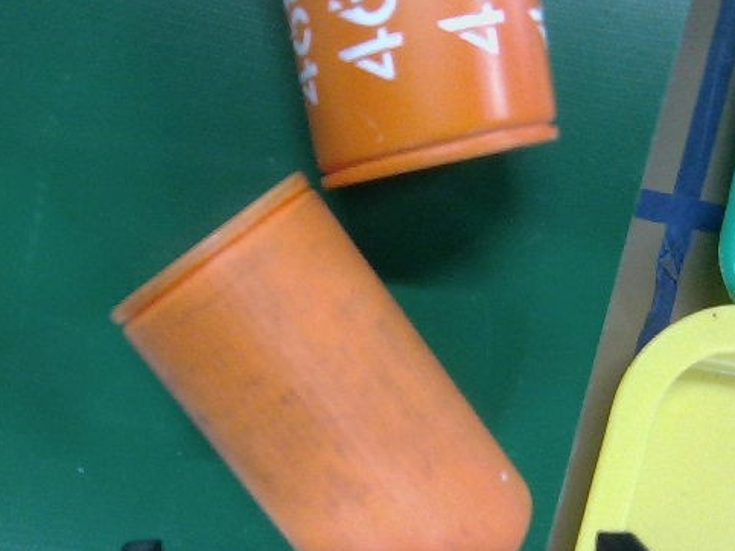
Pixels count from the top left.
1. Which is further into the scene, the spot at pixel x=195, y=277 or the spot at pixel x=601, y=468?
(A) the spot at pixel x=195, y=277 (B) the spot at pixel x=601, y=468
B
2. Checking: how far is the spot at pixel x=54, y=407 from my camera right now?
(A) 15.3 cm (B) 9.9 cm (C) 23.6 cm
A
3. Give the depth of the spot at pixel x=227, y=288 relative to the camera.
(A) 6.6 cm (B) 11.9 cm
B
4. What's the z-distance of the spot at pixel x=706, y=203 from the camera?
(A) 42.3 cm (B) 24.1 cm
B
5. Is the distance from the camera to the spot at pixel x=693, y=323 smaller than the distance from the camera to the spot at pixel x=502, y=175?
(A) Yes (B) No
B
